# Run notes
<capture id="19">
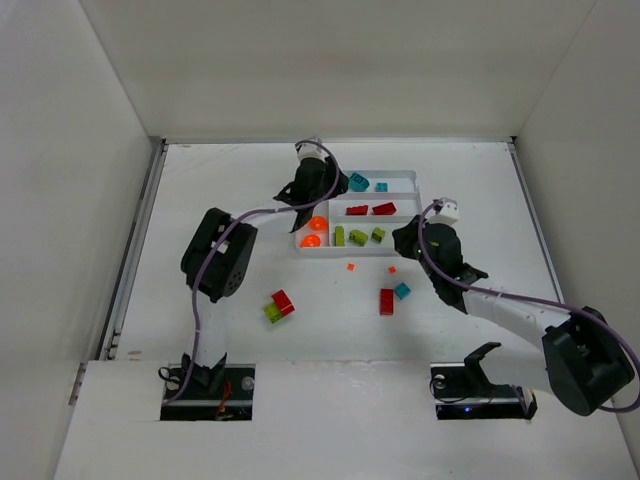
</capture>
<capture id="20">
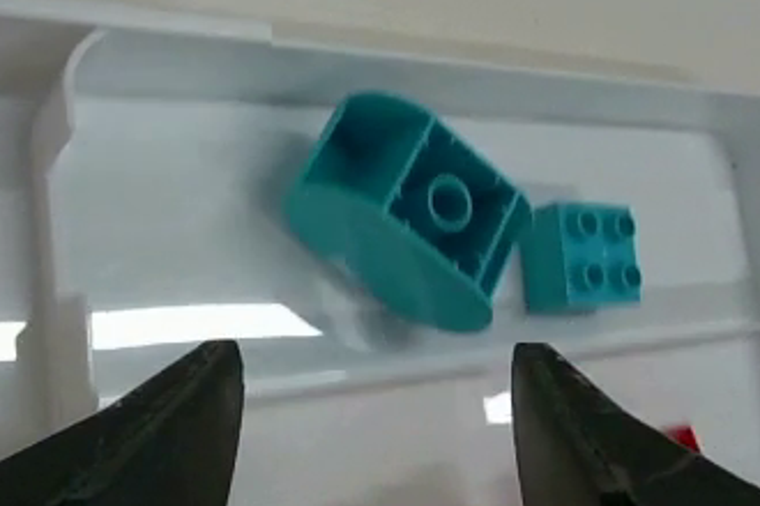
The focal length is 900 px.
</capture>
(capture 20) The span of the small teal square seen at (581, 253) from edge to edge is 4 cm.
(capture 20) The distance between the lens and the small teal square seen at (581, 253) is 27 cm.
